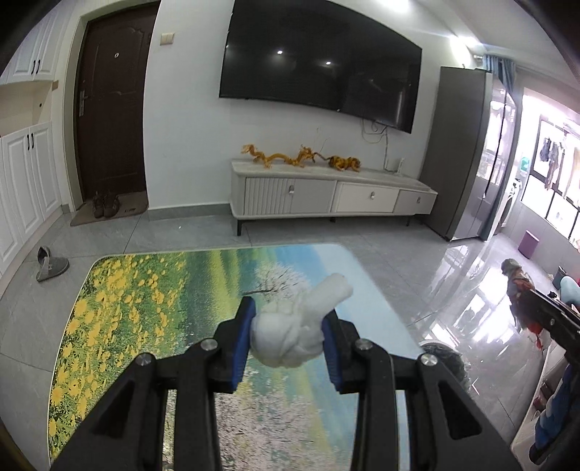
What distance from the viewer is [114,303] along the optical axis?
28.5cm

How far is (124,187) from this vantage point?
1.674 m

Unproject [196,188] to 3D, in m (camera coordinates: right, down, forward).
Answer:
(-0.617, -0.378, 1.401)

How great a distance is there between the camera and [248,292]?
363mm

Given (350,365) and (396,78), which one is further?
(396,78)

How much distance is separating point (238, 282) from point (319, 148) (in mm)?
1391

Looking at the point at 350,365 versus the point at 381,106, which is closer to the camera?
the point at 350,365

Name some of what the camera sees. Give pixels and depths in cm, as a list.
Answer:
- soft white tissue wad [294,335]: 9.9 cm
- table [120,312]: 27.5 cm

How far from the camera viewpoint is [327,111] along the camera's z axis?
135.0 cm

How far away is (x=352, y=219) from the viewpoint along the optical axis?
5.847 ft

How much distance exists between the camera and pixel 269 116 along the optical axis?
126.9 centimetres

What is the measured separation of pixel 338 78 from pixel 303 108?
0.337m

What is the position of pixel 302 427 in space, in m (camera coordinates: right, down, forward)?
(0.018, 0.209, 0.189)

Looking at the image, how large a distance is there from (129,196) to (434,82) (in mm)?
3149

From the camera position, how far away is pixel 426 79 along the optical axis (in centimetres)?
134.7

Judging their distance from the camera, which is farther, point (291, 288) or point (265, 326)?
point (291, 288)

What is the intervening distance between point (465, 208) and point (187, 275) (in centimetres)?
216.2

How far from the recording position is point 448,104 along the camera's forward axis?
139.3cm
